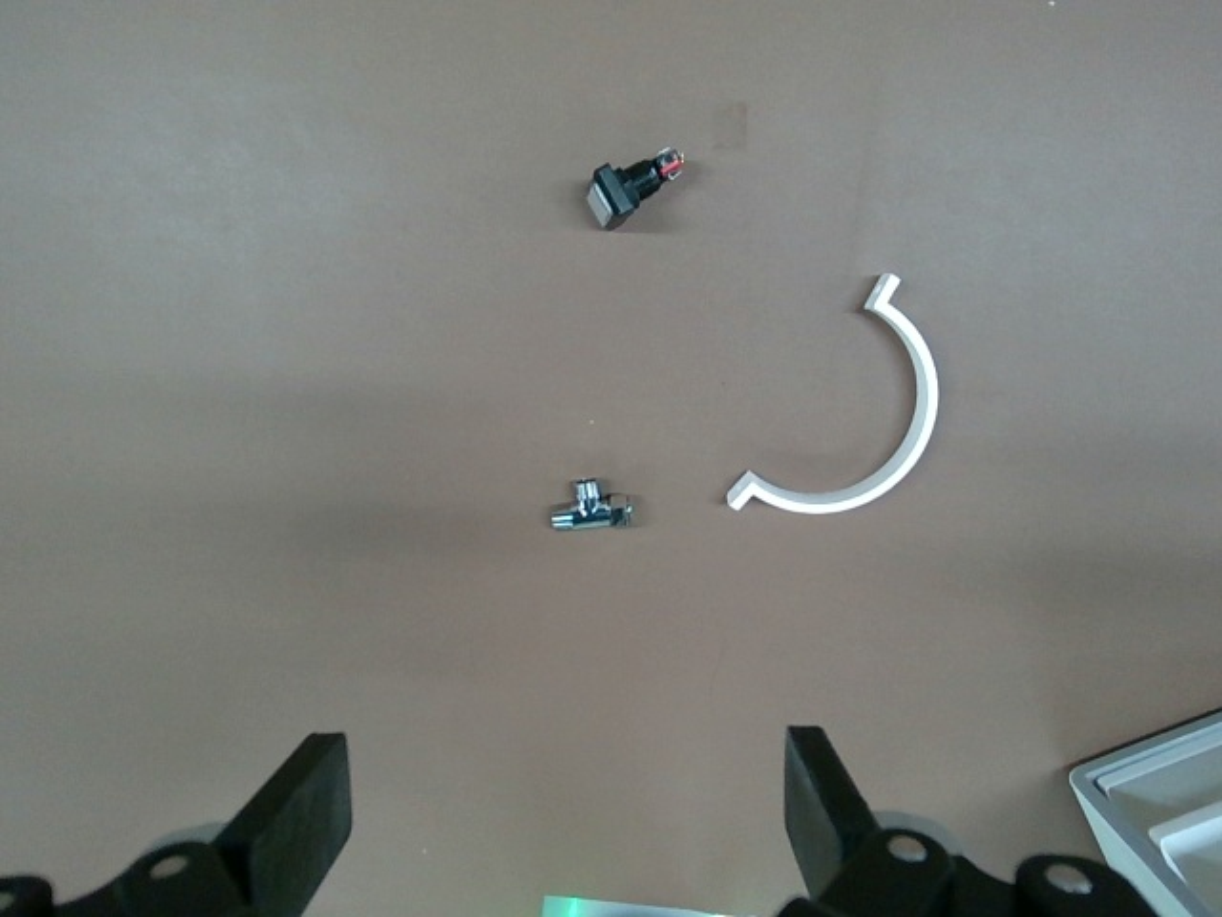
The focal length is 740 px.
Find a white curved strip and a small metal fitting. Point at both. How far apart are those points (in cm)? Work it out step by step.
White curved strip: at (888, 476), depth ~ 53.0 cm
Small metal fitting: at (596, 511), depth ~ 54.6 cm
Gap across the image ~ 21.1 cm
Depth gap = 54.6 - 53.0 = 1.6 cm
Distance = sqrt(gap across the image**2 + depth gap**2) = sqrt(21.1**2 + 1.6**2) = 21.2 cm
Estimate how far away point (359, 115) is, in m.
0.504
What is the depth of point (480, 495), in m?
0.565
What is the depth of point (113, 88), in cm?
50.8
